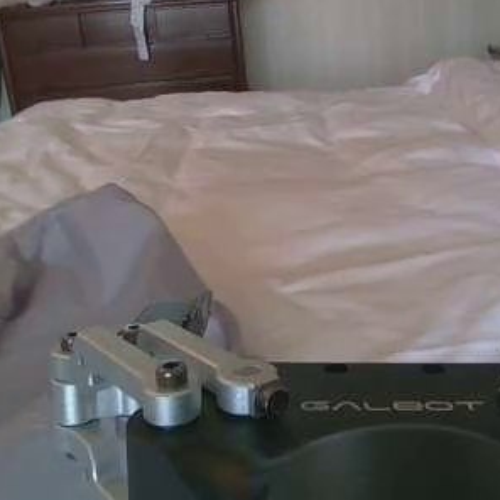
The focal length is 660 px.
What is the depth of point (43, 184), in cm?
108.4
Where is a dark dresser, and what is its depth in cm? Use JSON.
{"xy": [65, 48], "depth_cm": 319.0}
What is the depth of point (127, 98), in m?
3.27
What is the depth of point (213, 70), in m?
3.30
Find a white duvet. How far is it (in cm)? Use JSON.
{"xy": [372, 223], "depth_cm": 83.8}
